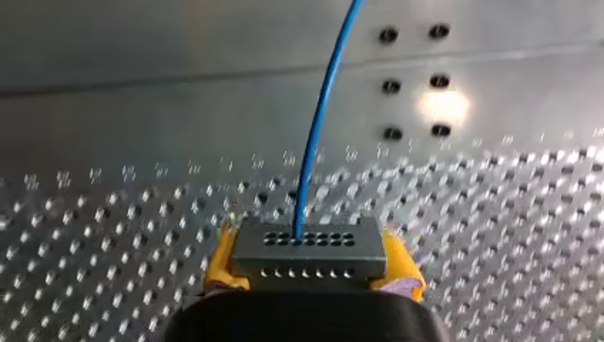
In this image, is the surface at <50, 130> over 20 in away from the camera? no
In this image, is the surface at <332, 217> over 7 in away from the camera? yes
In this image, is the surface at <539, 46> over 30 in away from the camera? no
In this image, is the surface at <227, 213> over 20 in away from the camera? no
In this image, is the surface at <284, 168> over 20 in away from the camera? no
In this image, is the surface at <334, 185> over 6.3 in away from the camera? yes
